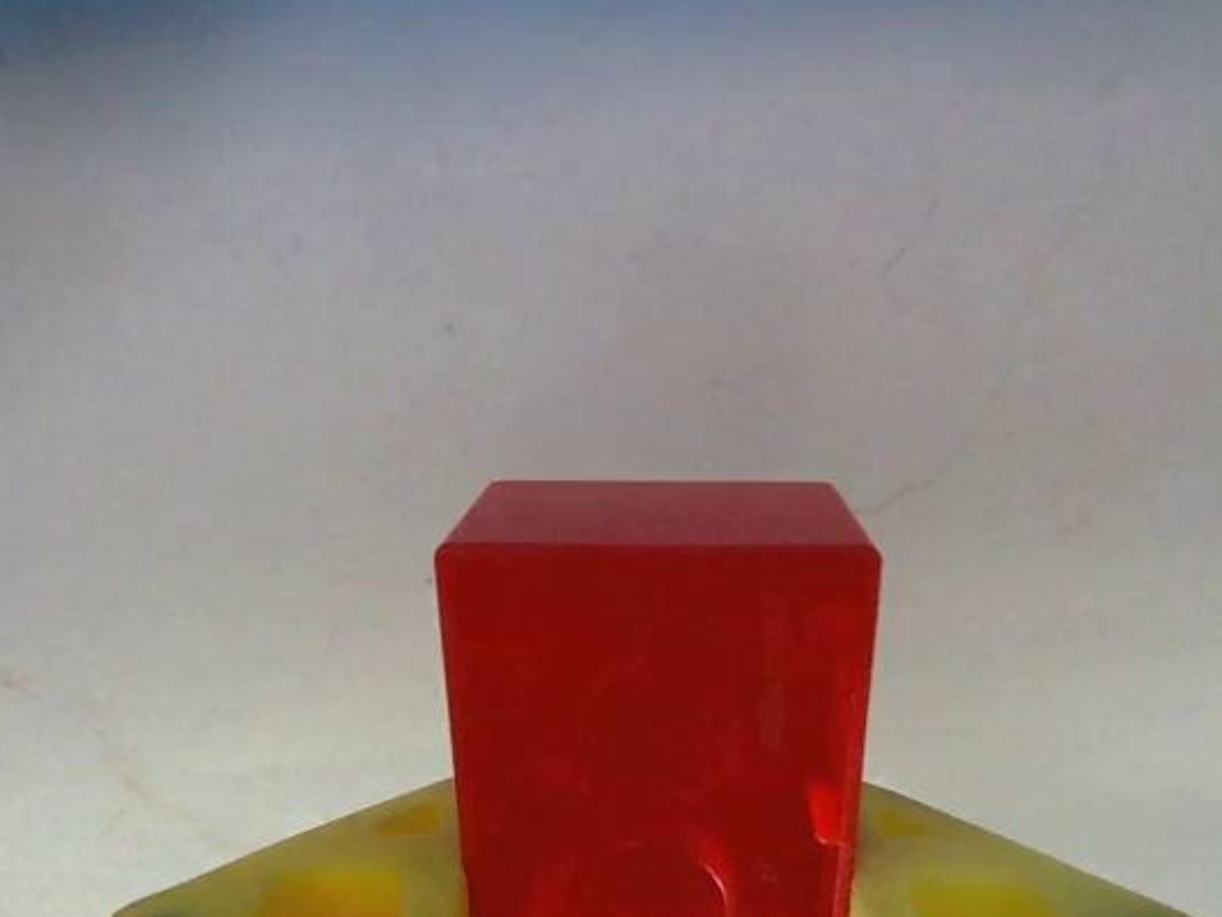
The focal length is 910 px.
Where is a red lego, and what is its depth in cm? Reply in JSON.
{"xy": [660, 642], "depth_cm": 6.1}
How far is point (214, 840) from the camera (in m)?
0.150
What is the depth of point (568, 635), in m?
0.061
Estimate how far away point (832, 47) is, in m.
0.121
